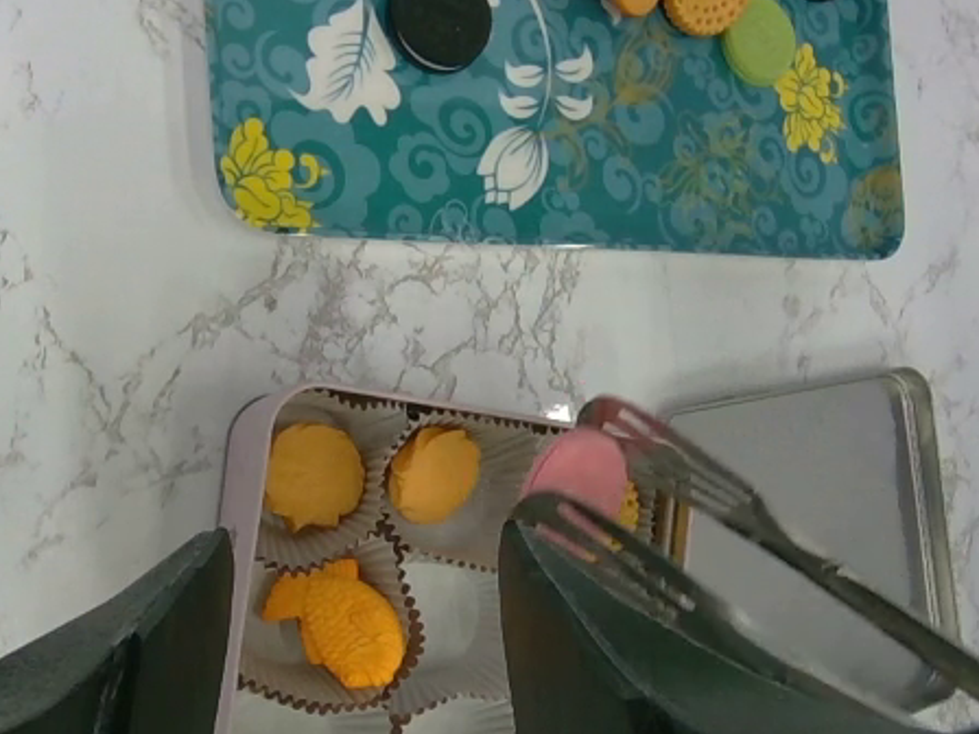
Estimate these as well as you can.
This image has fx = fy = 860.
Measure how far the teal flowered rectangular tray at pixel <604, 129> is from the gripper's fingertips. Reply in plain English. The teal flowered rectangular tray at pixel <604, 129> is 32 centimetres away.
